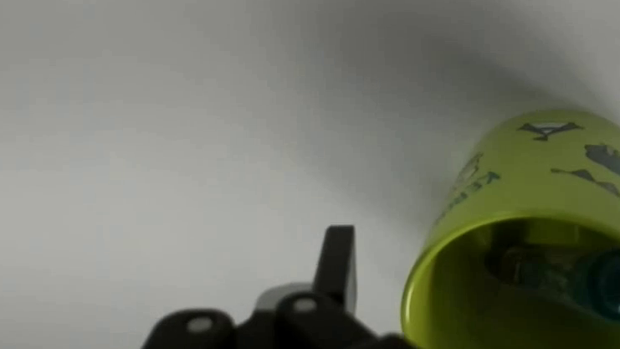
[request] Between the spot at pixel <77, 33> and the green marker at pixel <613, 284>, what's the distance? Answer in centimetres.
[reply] approx. 27.1 centimetres
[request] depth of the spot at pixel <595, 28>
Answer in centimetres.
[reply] approx. 22.1 centimetres
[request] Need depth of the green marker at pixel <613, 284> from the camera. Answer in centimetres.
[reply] approx. 15.6 centimetres
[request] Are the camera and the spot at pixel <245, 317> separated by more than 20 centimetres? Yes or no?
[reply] yes
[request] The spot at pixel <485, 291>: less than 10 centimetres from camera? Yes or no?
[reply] no
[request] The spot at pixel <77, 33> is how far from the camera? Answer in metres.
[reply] approx. 0.319 metres
